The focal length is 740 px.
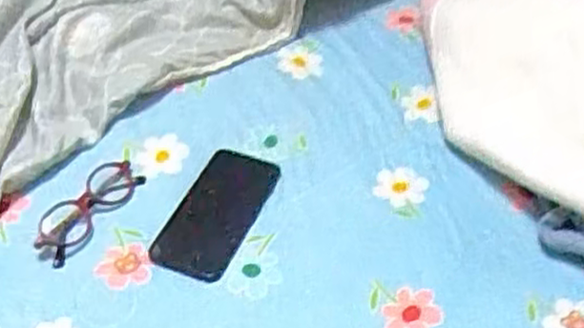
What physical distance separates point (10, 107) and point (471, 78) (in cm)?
52.6

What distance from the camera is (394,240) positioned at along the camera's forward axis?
2.395 ft

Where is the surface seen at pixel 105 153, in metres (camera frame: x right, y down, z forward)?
(-0.207, -0.012, 0.817)

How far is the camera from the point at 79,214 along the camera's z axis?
2.497 feet

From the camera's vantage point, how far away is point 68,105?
2.811 ft

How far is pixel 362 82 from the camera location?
889 millimetres

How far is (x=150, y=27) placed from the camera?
956 mm

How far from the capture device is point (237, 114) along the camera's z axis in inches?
34.09

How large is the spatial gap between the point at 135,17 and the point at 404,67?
358 mm

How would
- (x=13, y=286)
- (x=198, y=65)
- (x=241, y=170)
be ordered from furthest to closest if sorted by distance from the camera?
(x=198, y=65), (x=241, y=170), (x=13, y=286)

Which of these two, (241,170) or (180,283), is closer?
(180,283)

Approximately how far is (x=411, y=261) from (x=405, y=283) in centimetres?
2.6

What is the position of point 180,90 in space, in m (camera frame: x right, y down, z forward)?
(-0.135, -0.089, 0.894)

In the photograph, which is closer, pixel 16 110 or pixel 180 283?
pixel 180 283

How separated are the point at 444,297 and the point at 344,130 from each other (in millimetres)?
244

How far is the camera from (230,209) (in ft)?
2.52

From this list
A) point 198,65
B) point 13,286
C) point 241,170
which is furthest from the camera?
point 198,65

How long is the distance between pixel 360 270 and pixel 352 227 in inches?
2.13

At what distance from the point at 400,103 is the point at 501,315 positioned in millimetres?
302

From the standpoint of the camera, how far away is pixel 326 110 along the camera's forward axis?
0.86 m

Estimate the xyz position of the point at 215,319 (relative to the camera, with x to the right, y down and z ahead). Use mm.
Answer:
(-71, 143, 673)

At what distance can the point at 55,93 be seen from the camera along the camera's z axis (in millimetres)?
872
